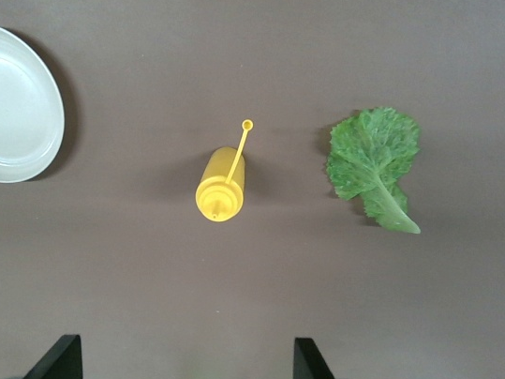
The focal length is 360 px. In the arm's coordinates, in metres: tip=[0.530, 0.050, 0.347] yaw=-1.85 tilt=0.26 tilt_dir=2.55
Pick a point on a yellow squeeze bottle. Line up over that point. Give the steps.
Yellow squeeze bottle: pixel (219, 192)
Where the gripper would land: (218, 202)
Error right in the image ~ 0.001 m
Error up in the image ~ 0.010 m
Image right, in the arm's axes = (cos(yaw), sin(yaw)) = (cos(-1.85), sin(-1.85)) = (-0.276, -0.961)
Image up, in the arm's axes = (-sin(yaw), cos(yaw)) = (0.961, -0.276)
Move = error right * image right + error up * image up = 0.001 * (-0.276, -0.961) + 0.010 * (0.961, -0.276) = (0.009, -0.004) m
Target = tip + move = (0.530, 0.050) + (0.009, -0.004) = (0.539, 0.046) m
Distance to move = sqrt(0.009**2 + (-0.004)**2) = 0.010 m
Lined up before the move (within 0.02 m)? 0.010 < 0.02, so yes
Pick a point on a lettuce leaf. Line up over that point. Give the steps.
Lettuce leaf: pixel (376, 142)
Where the gripper would land: (218, 202)
Error right in the image ~ 0.186 m
Error up in the image ~ 0.037 m
Image right, in the arm's axes = (cos(yaw), sin(yaw)) = (cos(-1.85), sin(-1.85)) = (-0.276, -0.961)
Image up, in the arm's axes = (-sin(yaw), cos(yaw)) = (0.961, -0.276)
Move = error right * image right + error up * image up = 0.186 * (-0.276, -0.961) + 0.037 * (0.961, -0.276) = (-0.016, -0.189) m
Target = tip + move = (0.530, 0.050) + (-0.016, -0.189) = (0.514, -0.139) m
Distance to move = sqrt((-0.016)**2 + (-0.189)**2) = 0.190 m
Lined up before the move (within 0.02 m)? 0.190 >= 0.02, so no
